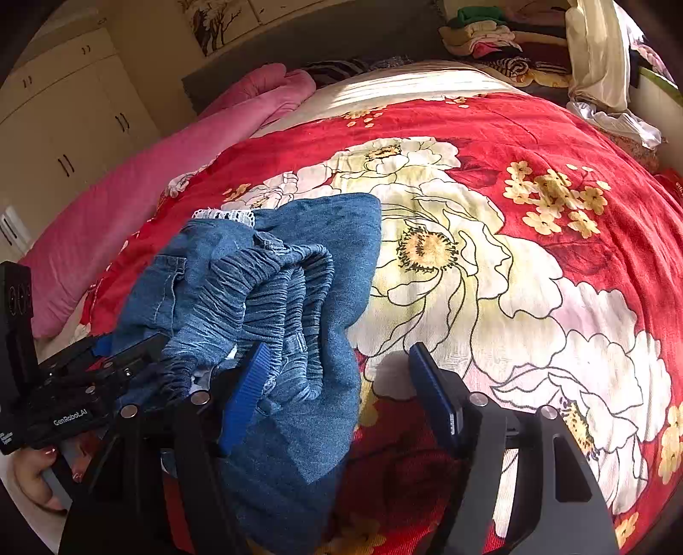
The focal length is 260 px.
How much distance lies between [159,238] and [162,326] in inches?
10.51

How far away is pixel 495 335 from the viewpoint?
0.361 ft

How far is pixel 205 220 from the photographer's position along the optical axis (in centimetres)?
18.6

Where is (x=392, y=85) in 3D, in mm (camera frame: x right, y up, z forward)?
(173, 625, 652)

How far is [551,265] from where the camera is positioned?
0.122 metres

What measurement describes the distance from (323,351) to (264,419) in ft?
0.141

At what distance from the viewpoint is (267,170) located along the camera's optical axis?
363 mm

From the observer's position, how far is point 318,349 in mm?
121

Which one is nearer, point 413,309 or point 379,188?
point 413,309

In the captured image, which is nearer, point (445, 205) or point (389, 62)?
point (445, 205)

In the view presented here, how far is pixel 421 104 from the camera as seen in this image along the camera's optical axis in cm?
37.9

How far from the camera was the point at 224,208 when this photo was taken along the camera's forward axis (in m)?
0.300

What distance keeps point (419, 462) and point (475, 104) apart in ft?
1.611

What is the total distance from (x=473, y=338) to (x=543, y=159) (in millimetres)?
206

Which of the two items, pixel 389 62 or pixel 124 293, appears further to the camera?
pixel 389 62

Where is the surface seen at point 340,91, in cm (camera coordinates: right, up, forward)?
(0.7, 74.4, 83.3)

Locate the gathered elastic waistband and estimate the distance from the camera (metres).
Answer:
(273, 290), 0.128 metres

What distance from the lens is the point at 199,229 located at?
0.560 ft
